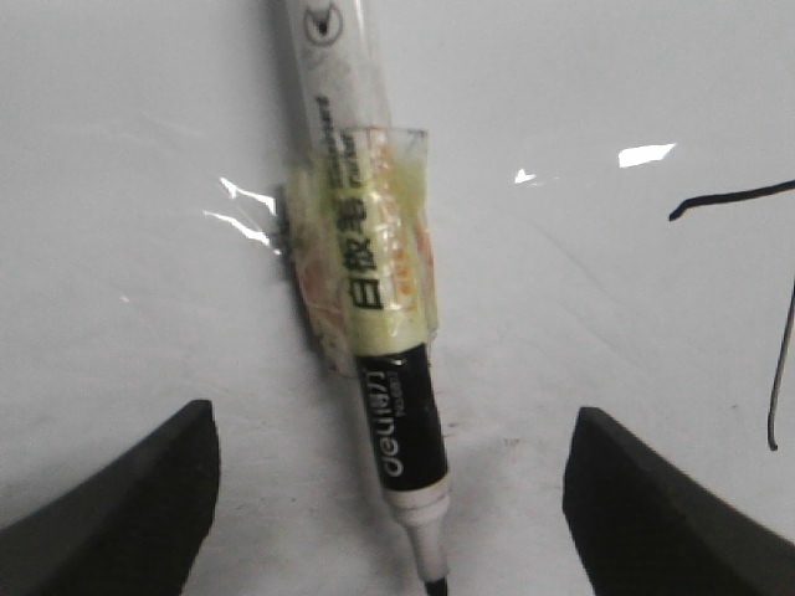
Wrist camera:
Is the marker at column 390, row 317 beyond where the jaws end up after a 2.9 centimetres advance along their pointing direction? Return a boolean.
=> false
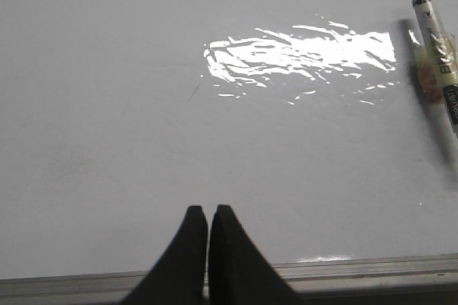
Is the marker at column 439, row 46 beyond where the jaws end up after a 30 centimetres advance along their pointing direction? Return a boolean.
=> false
